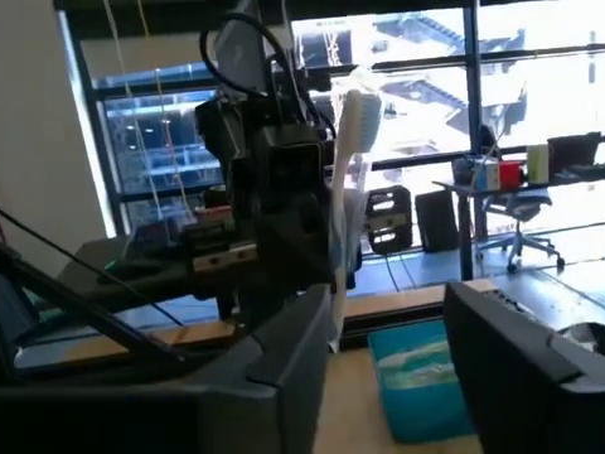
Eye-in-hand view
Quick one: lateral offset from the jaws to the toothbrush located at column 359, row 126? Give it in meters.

left: 0.008

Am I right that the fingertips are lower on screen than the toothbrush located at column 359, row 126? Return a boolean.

true

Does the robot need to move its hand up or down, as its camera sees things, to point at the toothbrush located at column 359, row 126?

up

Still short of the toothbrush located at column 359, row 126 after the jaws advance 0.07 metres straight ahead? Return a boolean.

true

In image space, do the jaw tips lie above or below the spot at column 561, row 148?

below

